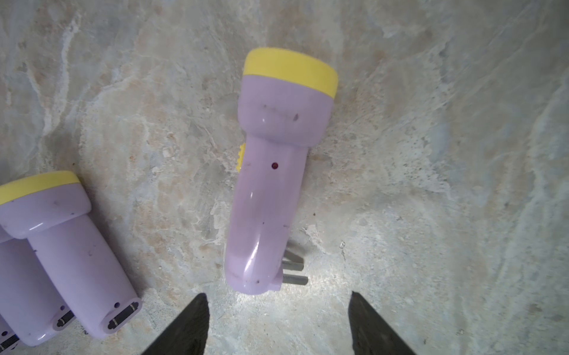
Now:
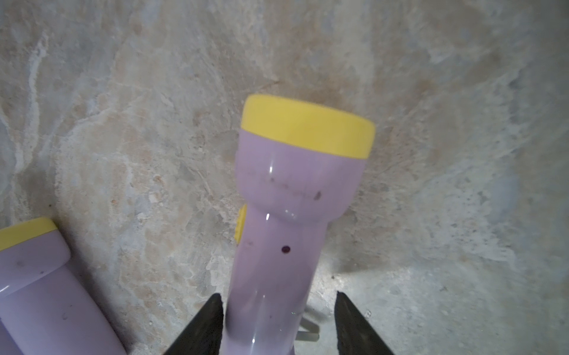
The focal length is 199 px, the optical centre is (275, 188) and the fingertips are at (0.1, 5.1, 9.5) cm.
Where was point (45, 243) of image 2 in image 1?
[70, 191]
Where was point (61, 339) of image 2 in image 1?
[85, 274]
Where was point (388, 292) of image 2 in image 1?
[357, 224]
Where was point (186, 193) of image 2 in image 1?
[195, 147]
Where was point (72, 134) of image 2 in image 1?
[97, 99]
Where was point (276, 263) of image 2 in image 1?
[268, 177]
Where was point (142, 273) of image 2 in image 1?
[154, 222]
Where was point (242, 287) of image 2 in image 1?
[242, 202]
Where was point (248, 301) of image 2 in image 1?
[246, 214]
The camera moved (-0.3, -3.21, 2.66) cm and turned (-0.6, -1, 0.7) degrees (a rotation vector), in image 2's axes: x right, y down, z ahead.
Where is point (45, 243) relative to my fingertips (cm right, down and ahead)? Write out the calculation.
Match in image 1: (70, 191)
Lens distortion: small, but non-square pixels can throw off triangulation
Depth ≈ 13.3 cm
Right of the camera ≈ -15.4 cm
Down from the camera ≈ 3.4 cm
From the fingertips = (right, down, depth) − fingertips = (-15.4, 3.4, 13.3) − (0.1, 5.1, 9.5) = (-15.5, -1.7, 3.8) cm
Between the fingers? no
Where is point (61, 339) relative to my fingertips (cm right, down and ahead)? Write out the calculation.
Match in image 1: (85, 274)
Lens distortion: small
With the camera's turn undone = (85, 274) rotated by (0.6, 1, -0.7) degrees = (93, 272)
Parallax in y = 272 − 339 = -67 px
Pixels from centre = 272 − 188 = 84 px
Depth = (focal length × move down − pixels from centre × move ahead) ÷ parallax = (199 × (-3.21) − 84 × 2.66) ÷ (-67) = (-638.79 − 223.44) ÷ (-67) = -862.23 ÷ (-67) = 12.9 cm
Right of the camera ≈ -14.0 cm
Down from the camera ≈ 9.2 cm
From the fingertips = (right, down, depth) − fingertips = (-14.0, 9.2, 12.9) − (0.1, 5.1, 9.5) = (-14.1, 4.1, 3.4) cm
Between the fingers? no
